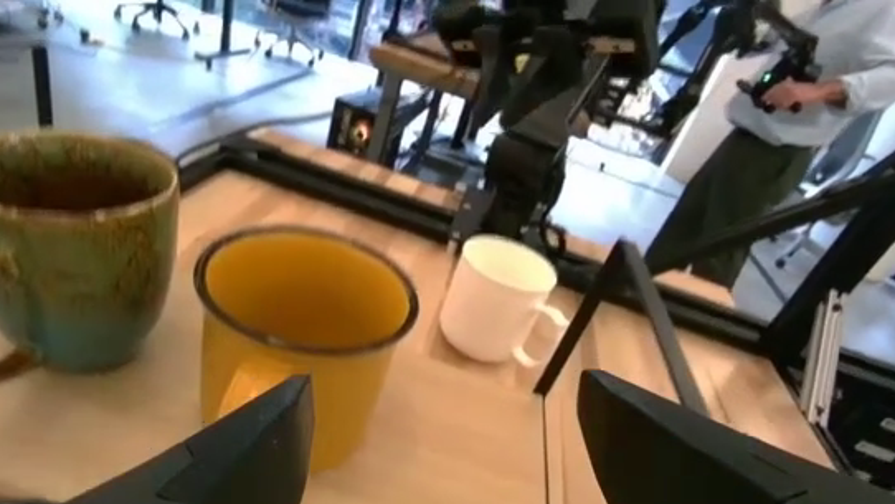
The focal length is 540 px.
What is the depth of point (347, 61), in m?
4.641
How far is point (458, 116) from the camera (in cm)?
352.6
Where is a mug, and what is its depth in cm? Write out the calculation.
Position in the image: (61, 197)
Edges: (31, 365), (58, 130)
Size in pixels = √((58 − 31)² + (365 − 130)²) = 237 px
True size ≈ 12.9 cm
Depth = focal length × true size / size in pixels = 540 × 12.9 / 237 = 29.4 cm
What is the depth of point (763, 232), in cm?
56.1
